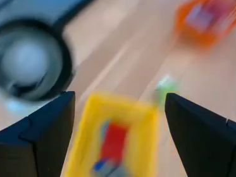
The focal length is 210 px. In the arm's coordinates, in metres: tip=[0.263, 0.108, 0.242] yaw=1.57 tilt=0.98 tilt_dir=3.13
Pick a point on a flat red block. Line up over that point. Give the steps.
Flat red block: pixel (113, 140)
Where the gripper would land: (103, 175)
Gap right in the image ≈ 0.016 m
Gap up in the image ≈ 0.046 m
Image right, in the arm's axes = (cos(yaw), sin(yaw)) = (cos(1.57), sin(1.57)) = (0.001, 1.000)
Image up, in the arm's axes = (-sin(yaw), cos(yaw)) = (-1.000, 0.001)
Move = gap right × image right + gap up × image up = 0.016 × (0.001, 1.000) + 0.046 × (-1.000, 0.001) = (-0.046, 0.016) m
New position = tip + move = (0.263, 0.108) + (-0.046, 0.016) = (0.217, 0.124) m
Distance to move = √((-0.046)² + 0.016²) = 0.049 m
Already lined up (within 0.02 m)? 0.049 ≥ 0.02, so no
